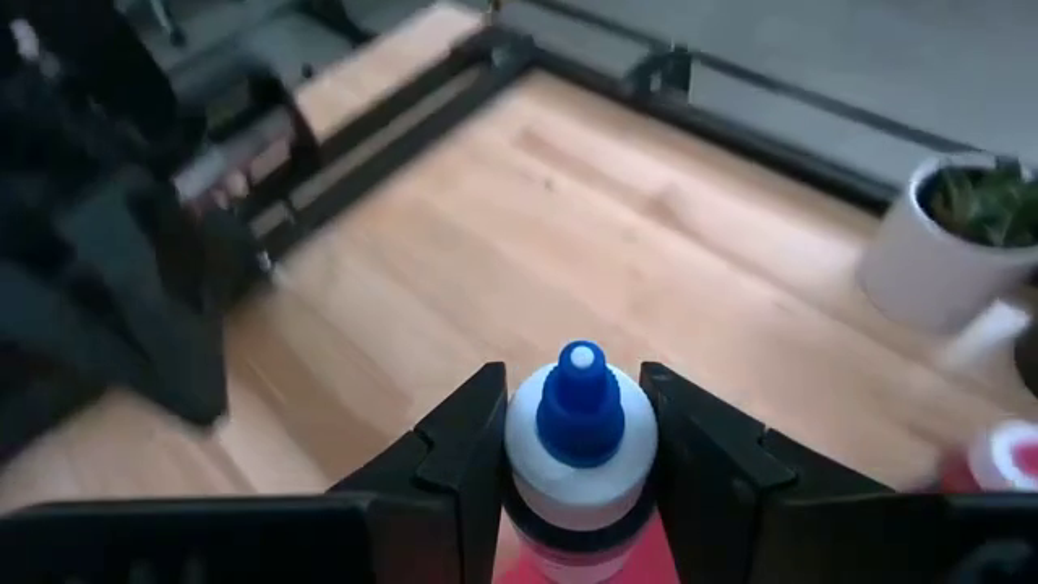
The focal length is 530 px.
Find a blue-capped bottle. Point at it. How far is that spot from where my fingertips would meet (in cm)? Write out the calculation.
Where the fingertips would meet: pixel (580, 383), depth ≈ 10.9 cm
Blue-capped bottle: pixel (581, 438), depth ≈ 8.0 cm
Forward = object depth - fingertip depth = 8.0 - 10.9 = -2.9 cm
Right of the fingertips ≈ -0.3 cm
Down from the fingertips ≈ 0.3 cm
Straight-line distance = √(forward² + right² + down²) = √((-2.9)² + (-0.3)² + 0.3²) = 2.9 cm
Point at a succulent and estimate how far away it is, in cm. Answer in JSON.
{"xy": [982, 201], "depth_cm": 26.2}
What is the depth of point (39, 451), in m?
0.34
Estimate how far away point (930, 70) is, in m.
1.67
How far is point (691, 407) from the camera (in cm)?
8.2
